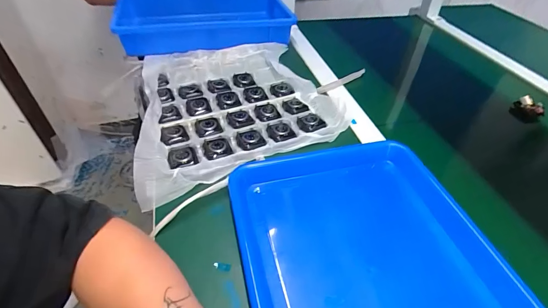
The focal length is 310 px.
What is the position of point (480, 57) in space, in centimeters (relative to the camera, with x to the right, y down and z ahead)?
(72.1, -33.8, 107.2)

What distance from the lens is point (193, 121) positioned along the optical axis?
497 mm

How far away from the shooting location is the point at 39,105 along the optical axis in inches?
48.06

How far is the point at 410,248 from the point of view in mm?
377

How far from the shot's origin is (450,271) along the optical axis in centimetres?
33.7

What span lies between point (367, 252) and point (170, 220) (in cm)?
24.7

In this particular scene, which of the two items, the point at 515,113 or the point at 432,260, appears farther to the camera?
the point at 515,113

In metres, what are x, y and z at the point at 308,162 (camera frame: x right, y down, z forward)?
(0.046, 0.012, 0.416)

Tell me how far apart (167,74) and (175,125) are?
168mm

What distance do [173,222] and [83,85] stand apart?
4.598 ft

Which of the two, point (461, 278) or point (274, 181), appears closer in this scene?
point (461, 278)

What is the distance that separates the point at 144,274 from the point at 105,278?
0.034 meters

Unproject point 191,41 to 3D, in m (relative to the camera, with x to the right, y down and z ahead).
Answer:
(-0.172, -0.236, 0.679)

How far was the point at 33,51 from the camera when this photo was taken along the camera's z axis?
1.260 metres

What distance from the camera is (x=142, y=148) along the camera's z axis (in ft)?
1.404

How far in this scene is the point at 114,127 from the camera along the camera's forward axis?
5.232ft

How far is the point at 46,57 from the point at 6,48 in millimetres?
204

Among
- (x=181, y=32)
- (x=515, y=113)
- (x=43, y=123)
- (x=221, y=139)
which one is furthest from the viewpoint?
(x=43, y=123)

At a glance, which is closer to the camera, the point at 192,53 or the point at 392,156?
the point at 392,156

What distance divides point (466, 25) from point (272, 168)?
827 millimetres

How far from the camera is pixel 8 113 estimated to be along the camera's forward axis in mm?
1100

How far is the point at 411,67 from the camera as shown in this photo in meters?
0.973

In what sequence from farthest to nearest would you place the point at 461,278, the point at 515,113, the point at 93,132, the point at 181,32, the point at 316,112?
the point at 93,132
the point at 181,32
the point at 515,113
the point at 316,112
the point at 461,278
